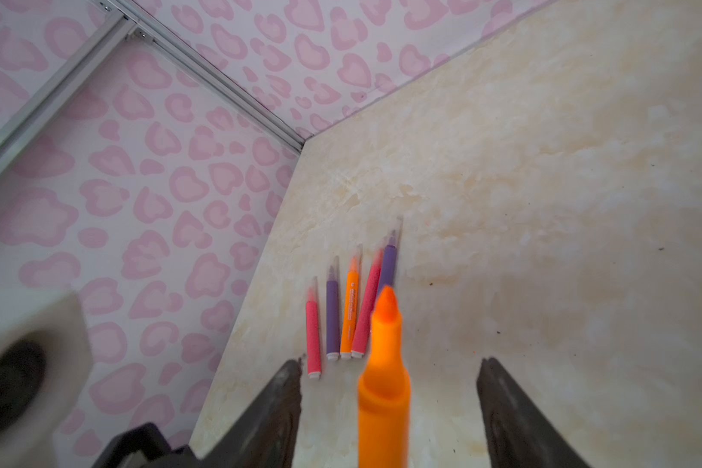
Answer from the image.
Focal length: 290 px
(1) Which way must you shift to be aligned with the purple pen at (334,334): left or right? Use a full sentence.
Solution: Relative to my fingers, the purple pen at (334,334) is on my left.
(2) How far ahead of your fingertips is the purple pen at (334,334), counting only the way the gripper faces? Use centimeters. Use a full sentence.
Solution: Measured along the approach axis, the fingertips are short of the purple pen at (334,334) by 19.4 cm.
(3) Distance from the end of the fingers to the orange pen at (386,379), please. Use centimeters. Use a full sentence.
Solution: The distance from the fingertips to the orange pen at (386,379) is 1.5 cm.
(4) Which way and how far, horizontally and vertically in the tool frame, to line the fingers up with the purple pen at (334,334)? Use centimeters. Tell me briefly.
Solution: Move 6.3 cm left and 20.1 cm down.
